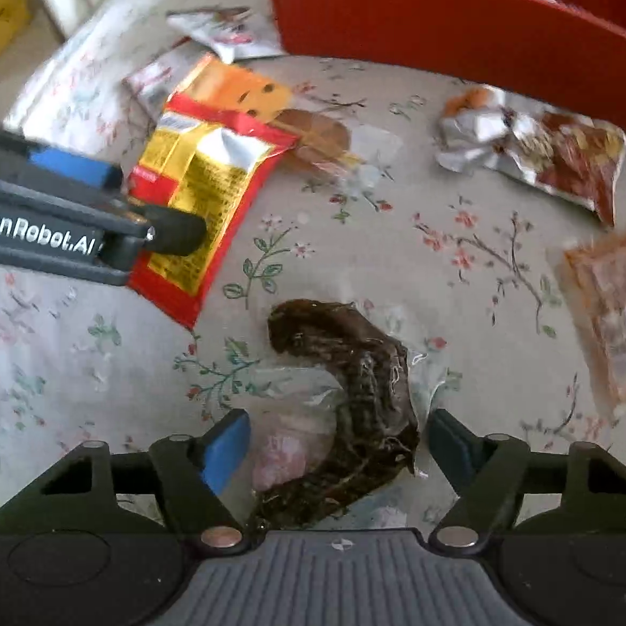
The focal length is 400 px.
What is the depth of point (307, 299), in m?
0.147
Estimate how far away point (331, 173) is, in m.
0.166
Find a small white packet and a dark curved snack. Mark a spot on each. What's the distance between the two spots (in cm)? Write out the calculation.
Small white packet: pixel (234, 33), depth ≈ 19.9 cm
Dark curved snack: pixel (376, 439), depth ≈ 12.2 cm
Offset across the image ≈ 23.6 cm
Depth offset = 19.9 − 12.2 = 7.7 cm
Total distance = √(offset across the image² + depth offset²) = √(23.6² + 7.7²) = 24.8 cm
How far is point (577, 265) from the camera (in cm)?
14.9
